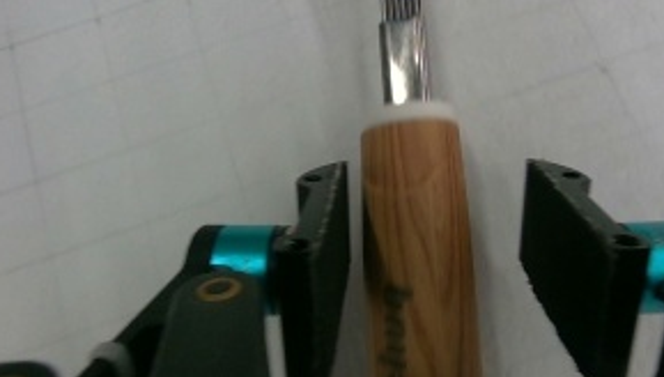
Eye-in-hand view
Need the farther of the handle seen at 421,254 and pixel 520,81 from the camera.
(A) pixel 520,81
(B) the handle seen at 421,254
(A)

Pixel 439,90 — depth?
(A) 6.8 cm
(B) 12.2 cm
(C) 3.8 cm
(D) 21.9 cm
(B)

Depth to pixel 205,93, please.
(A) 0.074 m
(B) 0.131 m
(B)

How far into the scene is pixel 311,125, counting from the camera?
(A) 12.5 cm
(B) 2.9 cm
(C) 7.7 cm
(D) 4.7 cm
(A)

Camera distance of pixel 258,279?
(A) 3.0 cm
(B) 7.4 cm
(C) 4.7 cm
(B)

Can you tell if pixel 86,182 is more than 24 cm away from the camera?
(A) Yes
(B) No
(B)

